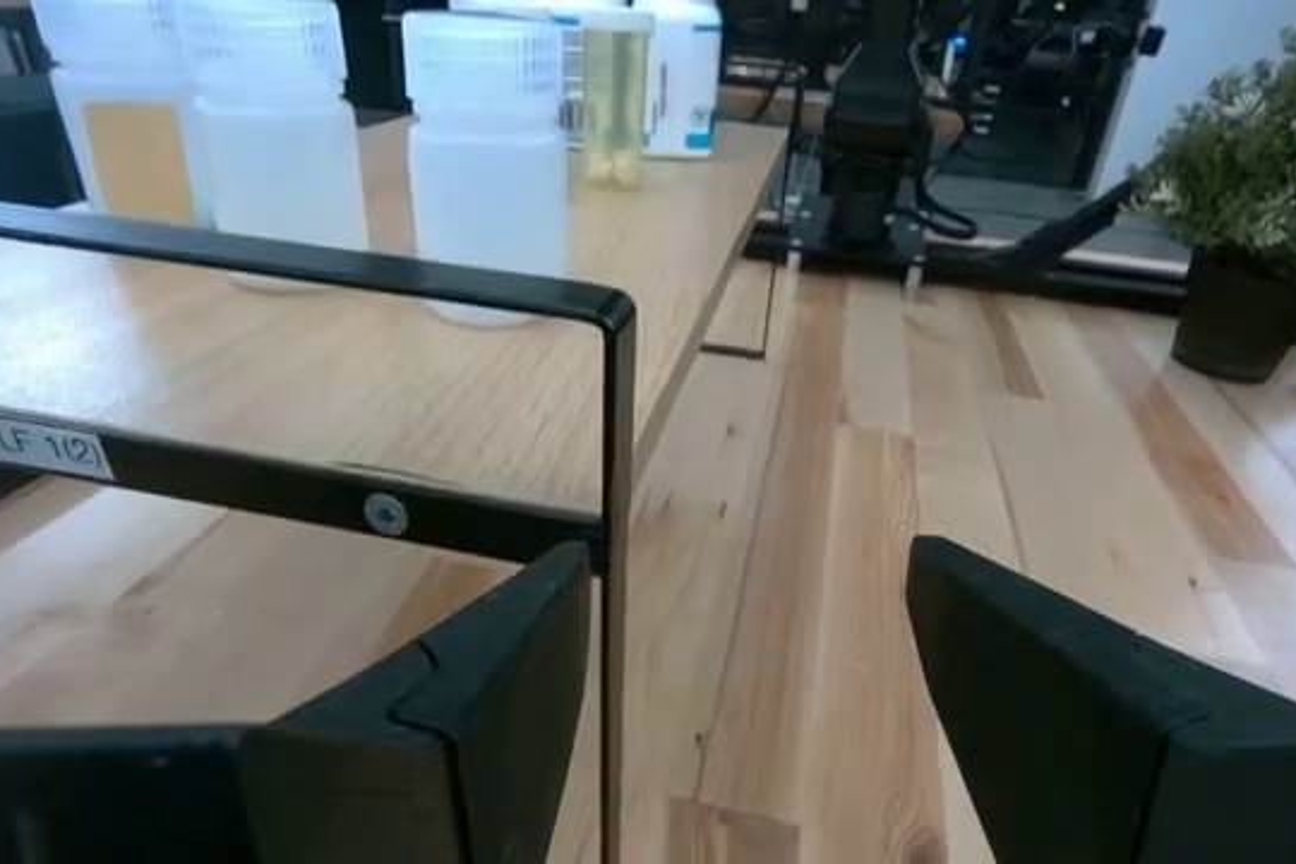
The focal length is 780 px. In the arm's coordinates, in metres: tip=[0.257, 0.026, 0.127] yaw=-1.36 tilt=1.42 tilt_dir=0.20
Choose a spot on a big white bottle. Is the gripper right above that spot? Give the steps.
Big white bottle: pixel (262, 46)
Going straight down, the gripper lands: below the picture
Offset right in the picture ≈ -0.100 m
Offset up in the picture ≈ 0.089 m
Picture right, in the arm's axes = (cos(yaw), sin(yaw)) = (cos(-1.36), sin(-1.36)) = (0.209, -0.978)
Picture up, in the arm's axes = (-sin(yaw), cos(yaw)) = (0.978, 0.209)
Move = offset right × picture right + offset up × picture up = -0.100 × (0.209, -0.978) + 0.089 × (0.978, 0.209) = (0.066, 0.116) m
Goal = tip + move = (0.257, 0.026) + (0.066, 0.116) = (0.323, 0.142) m
Length of the move = √(0.066² + 0.116²) = 0.133 m
Lined up (within 0.02 m)? 0.133 ≥ 0.02, so no
